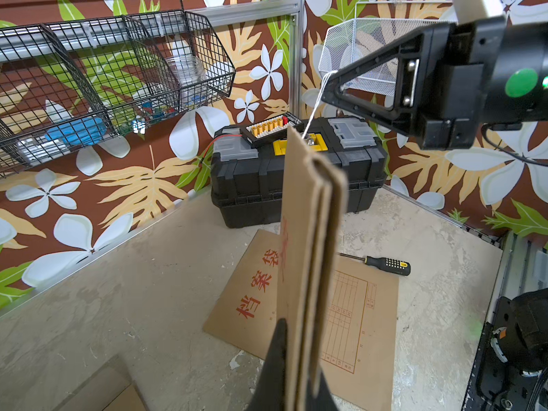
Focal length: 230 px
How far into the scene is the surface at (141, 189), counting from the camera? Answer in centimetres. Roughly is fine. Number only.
62

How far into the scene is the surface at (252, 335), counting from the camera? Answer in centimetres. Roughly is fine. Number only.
43

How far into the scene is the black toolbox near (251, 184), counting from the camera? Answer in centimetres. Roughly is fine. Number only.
51

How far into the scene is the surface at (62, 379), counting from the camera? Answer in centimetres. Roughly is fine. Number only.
41

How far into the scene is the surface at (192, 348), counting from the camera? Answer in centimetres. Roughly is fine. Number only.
43

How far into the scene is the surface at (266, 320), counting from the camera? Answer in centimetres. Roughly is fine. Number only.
45

